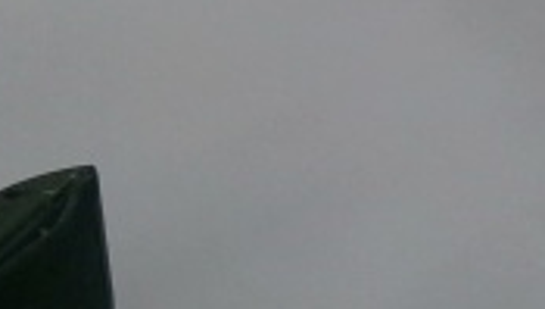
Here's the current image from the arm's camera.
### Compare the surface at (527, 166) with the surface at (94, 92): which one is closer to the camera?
The surface at (527, 166).

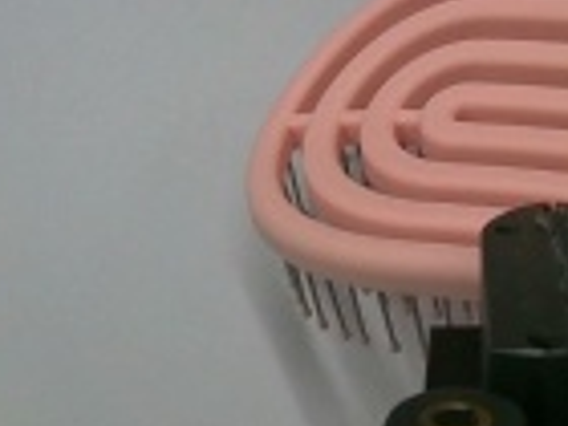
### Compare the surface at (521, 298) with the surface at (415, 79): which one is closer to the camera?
The surface at (521, 298).

